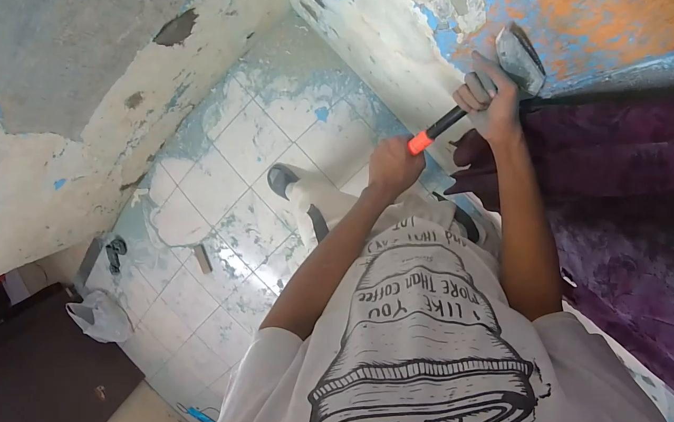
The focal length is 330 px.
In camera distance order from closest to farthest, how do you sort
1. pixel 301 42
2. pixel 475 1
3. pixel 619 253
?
pixel 475 1 < pixel 619 253 < pixel 301 42

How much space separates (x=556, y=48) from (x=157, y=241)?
6.144ft

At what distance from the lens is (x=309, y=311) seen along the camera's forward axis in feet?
1.352

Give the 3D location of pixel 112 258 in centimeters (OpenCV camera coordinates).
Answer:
(-140.0, 29.0, 164.0)

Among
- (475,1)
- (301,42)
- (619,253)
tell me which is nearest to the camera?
(475,1)

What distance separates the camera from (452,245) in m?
0.423

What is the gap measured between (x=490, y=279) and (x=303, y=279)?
0.823 feet

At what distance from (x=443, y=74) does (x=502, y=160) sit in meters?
0.305

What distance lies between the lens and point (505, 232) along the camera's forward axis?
1.309 feet

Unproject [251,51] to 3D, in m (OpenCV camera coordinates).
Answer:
(-0.442, -0.772, 1.420)

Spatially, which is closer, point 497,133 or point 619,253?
point 497,133

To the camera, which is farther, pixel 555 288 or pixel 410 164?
pixel 410 164

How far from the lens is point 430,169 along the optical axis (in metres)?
1.457

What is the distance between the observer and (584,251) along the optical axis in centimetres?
51.8

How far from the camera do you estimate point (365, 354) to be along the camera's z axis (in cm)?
26.8

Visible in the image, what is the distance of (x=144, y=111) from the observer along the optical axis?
1.138m

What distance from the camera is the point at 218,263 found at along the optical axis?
1.596m

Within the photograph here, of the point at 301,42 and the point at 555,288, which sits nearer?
the point at 555,288

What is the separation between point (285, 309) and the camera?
41.7 centimetres

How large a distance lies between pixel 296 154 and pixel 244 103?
36.0 centimetres

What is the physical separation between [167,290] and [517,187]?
5.975 ft

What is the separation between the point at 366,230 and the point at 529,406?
338 mm

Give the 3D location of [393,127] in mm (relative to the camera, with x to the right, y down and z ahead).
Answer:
(262, -391, 1471)
